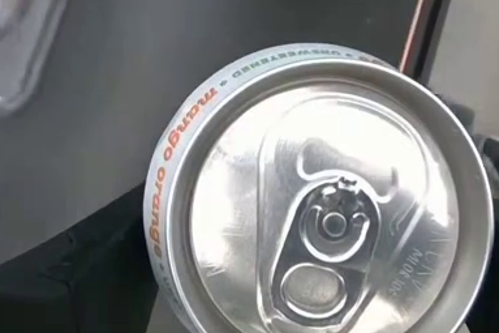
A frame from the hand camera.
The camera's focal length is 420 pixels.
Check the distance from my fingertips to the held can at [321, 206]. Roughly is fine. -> 4 cm.
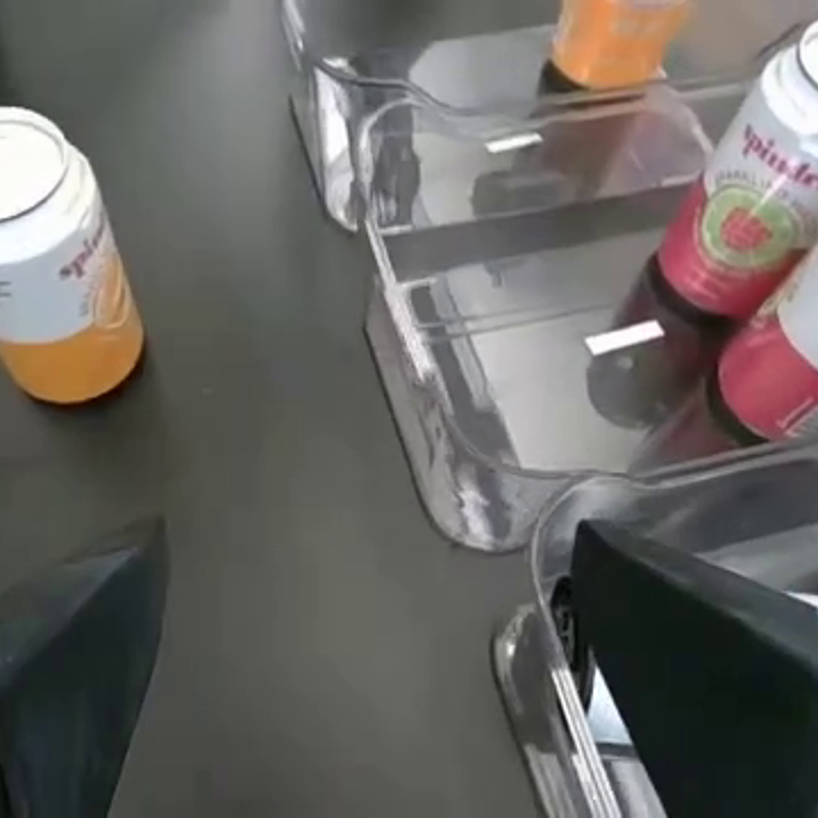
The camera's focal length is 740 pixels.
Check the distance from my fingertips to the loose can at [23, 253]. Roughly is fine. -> 20 cm.
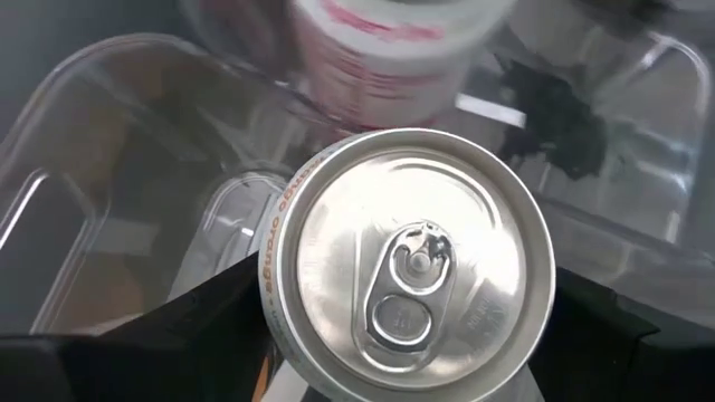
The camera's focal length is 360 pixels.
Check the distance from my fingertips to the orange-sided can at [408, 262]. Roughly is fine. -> 4 cm.
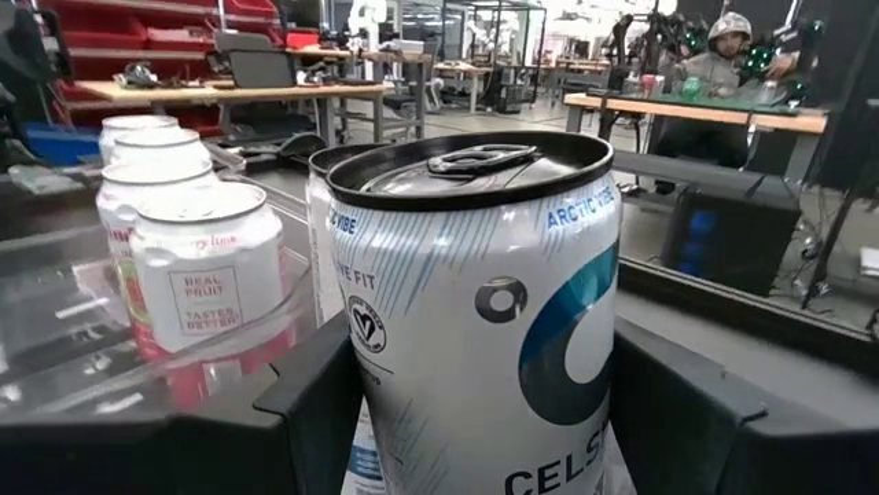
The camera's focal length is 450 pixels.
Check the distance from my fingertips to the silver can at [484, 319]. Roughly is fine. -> 4 cm.
